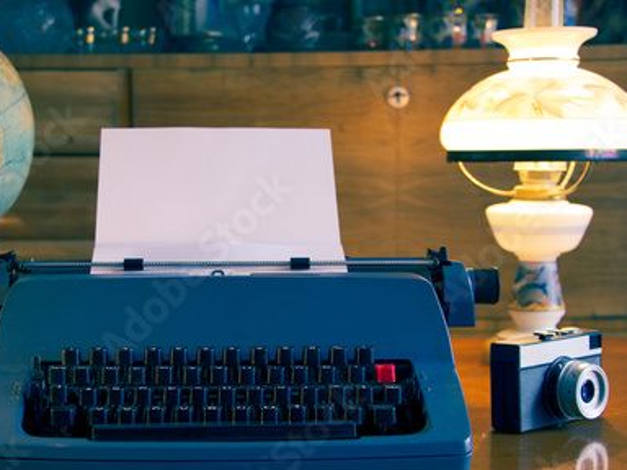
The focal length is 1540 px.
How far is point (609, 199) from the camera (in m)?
1.911
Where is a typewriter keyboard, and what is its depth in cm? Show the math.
Pixel: (219, 395)
Edge pixels: (26, 395), (418, 392)
Size in the image = √((418 - 26)² + (395 - 392)²) = 392 px
Physical size ≈ 26.8 cm
Distance = focal length · physical size / size in the image = 1540 · 26.8 / 392 = 105.3 cm
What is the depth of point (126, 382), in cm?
107.2
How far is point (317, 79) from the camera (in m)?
1.925
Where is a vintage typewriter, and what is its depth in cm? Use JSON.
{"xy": [221, 368], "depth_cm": 106.4}
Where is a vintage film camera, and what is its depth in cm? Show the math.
Pixel: (547, 379)
Edge pixels: (492, 399), (600, 361)
Size in the image = √((600 - 492)² + (399 - 361)²) = 114 px
Physical size ≈ 8.6 cm
Distance = focal length · physical size / size in the image = 1540 · 8.6 / 114 = 116.2 cm
